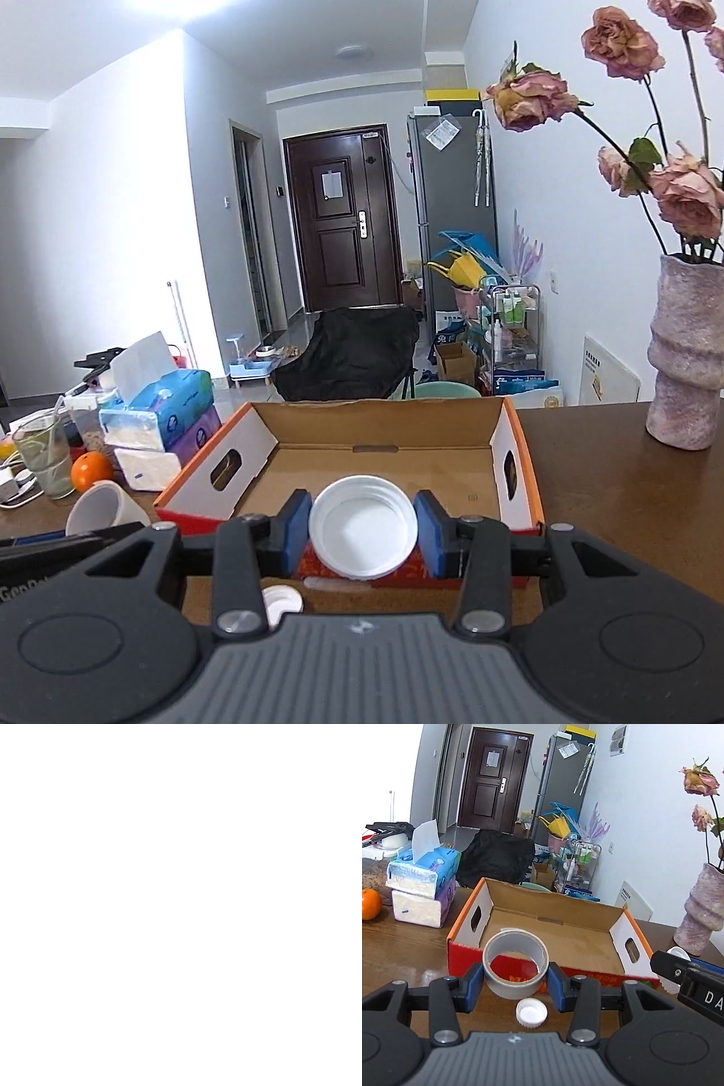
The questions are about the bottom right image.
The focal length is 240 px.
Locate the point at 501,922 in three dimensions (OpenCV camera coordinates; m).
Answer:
(-0.084, 0.036, 0.473)

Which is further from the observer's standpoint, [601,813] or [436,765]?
[436,765]

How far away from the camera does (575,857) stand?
2.005 metres

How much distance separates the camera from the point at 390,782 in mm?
1935

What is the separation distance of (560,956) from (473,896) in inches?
7.58

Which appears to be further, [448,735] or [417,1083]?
[448,735]

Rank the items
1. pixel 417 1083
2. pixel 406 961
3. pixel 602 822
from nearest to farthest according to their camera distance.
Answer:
1. pixel 417 1083
2. pixel 406 961
3. pixel 602 822

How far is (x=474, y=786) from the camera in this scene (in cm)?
401.5

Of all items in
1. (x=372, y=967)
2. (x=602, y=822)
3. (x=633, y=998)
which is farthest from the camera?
(x=602, y=822)

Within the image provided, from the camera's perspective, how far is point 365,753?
1.681 m

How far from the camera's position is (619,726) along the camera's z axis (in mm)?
1746

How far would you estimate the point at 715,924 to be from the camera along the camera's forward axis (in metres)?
0.494

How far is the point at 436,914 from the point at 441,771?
3.502 m

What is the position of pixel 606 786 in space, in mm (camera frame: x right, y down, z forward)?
(654, -1163, 2059)

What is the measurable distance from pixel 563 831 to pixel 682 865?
168.0cm

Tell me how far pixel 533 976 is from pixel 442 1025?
254mm

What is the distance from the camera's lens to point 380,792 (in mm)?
1962

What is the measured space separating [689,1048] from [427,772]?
316.7cm

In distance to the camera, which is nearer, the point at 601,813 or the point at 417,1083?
the point at 417,1083

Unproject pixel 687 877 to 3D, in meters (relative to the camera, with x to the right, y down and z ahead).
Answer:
(0.684, -0.129, 0.956)

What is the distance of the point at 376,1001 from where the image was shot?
69 mm

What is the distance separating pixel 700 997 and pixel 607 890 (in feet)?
5.763

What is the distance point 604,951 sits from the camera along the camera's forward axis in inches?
18.76
